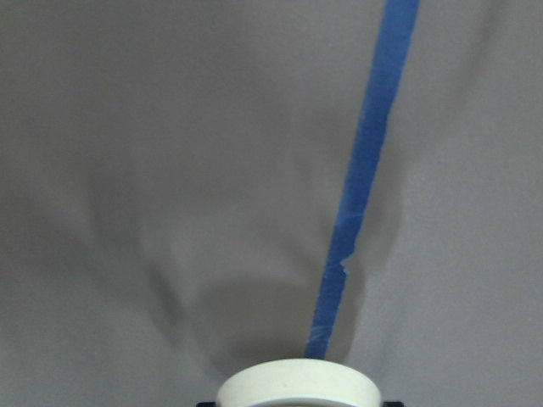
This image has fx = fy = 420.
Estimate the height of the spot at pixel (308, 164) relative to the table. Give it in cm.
About 0.0 cm.
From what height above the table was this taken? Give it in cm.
About 14.0 cm.
